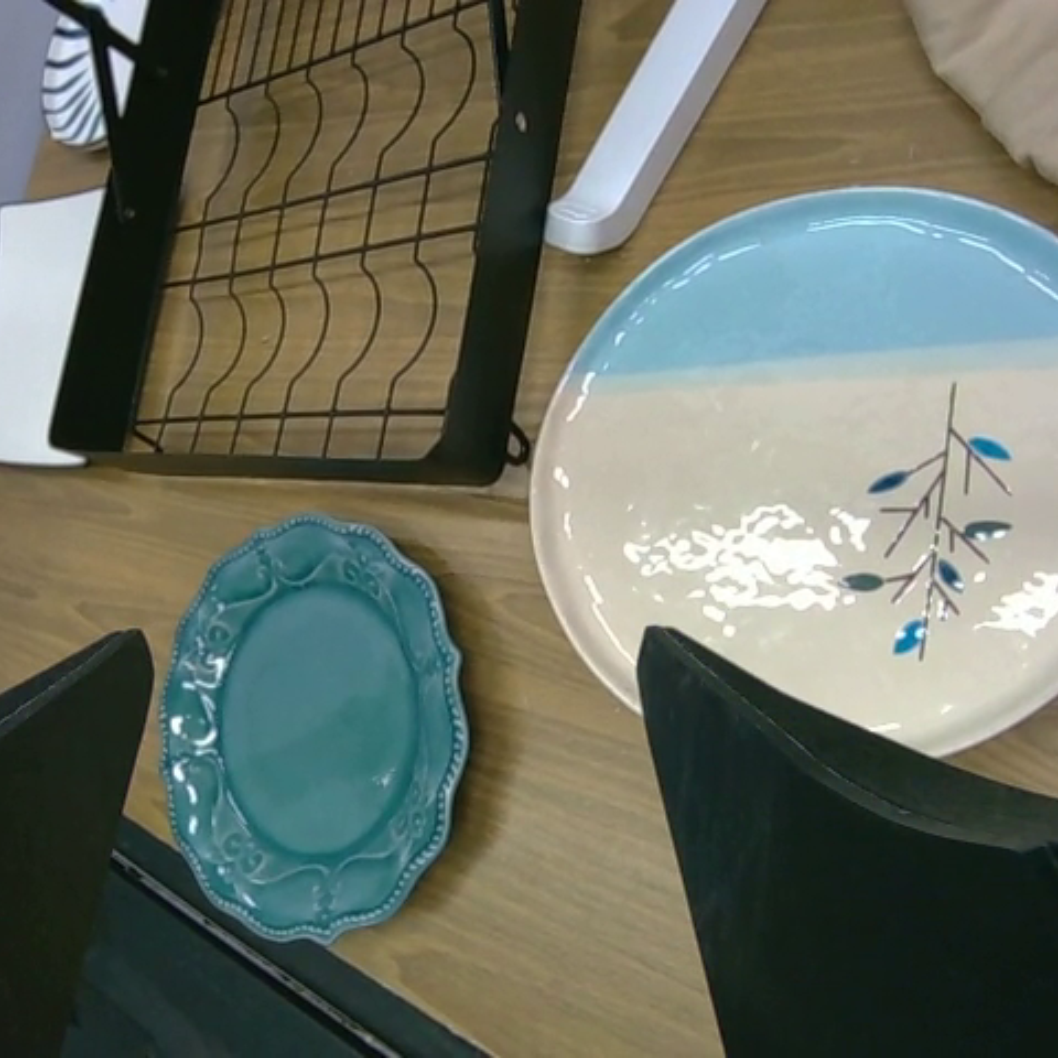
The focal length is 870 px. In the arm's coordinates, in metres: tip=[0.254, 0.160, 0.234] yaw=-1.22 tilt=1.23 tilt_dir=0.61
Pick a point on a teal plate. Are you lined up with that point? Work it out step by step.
Teal plate: at (314, 717)
Spot straight below the gripper: (746, 709)
Error right in the picture ≈ -0.214 m
Error up in the picture ≈ 0.008 m
Picture right, in the arm's axes = (cos(yaw), sin(yaw)) = (cos(-1.22), sin(-1.22)) = (0.344, -0.939)
Picture up, in the arm's axes = (-sin(yaw), cos(yaw)) = (0.939, 0.344)
Move = error right * picture right + error up * picture up = -0.214 * (0.344, -0.939) + 0.008 * (0.939, 0.344) = (-0.066, 0.204) m
New position = tip + move = (0.254, 0.160) + (-0.066, 0.204) = (0.188, 0.364) m
Length of the move = sqrt((-0.066)^2 + 0.204^2) = 0.214 m
Lined up (within 0.02 m)? 0.214 >= 0.02, so no
